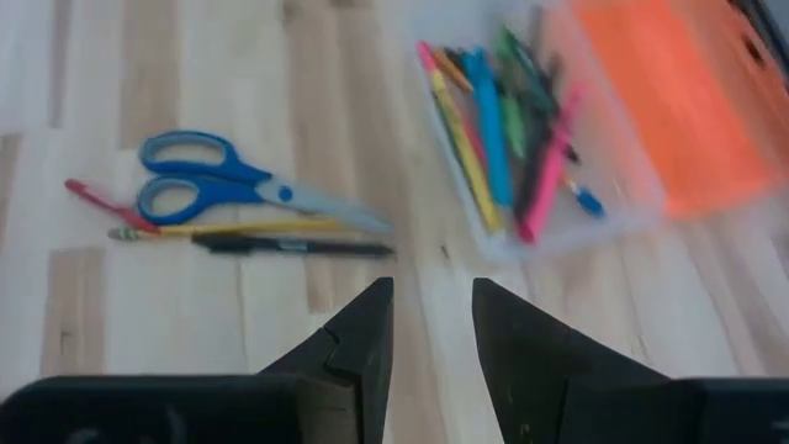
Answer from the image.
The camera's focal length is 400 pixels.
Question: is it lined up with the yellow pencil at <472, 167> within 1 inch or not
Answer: No.

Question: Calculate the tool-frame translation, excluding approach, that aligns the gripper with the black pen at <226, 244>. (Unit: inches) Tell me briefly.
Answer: The gripper should go 5.2 inches left and 2.2 inches down.

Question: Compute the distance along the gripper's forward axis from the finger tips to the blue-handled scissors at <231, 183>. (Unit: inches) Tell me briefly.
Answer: It's 7.5 inches.

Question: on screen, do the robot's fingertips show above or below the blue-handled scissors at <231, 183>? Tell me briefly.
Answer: The robot's fingertips appear below the blue-handled scissors at <231, 183> in the 2D image.

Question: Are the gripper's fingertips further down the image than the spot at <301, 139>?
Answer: Yes.

